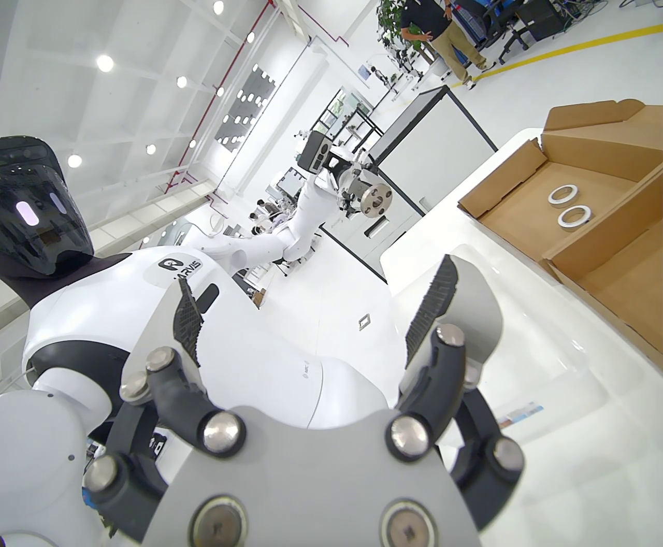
From this photo, how wide is the bushing @ (375,200)? Tell me briefly. The width of the bushing @ (375,200) is 56 mm.
Tell me the distance from the camera to the bushing @ (375,200). Answer in a sentence. The estimated depth of the bushing @ (375,200) from the camera is 389 mm.
